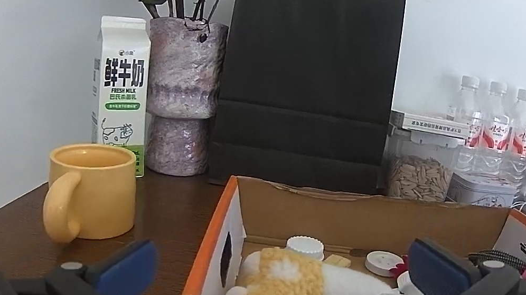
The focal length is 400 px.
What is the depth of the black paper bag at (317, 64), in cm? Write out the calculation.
Physical span ≈ 25.0 cm
Edge pixels: (226, 50), (395, 77)
Apparent span = √((395 - 226)² + (77 - 50)²) = 171 px
Depth = focal length × physical span / apparent span = 400 × 25.0 / 171 = 58.5 cm
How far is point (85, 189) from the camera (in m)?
0.338
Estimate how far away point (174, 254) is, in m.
0.362
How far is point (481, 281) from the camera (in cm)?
8.3
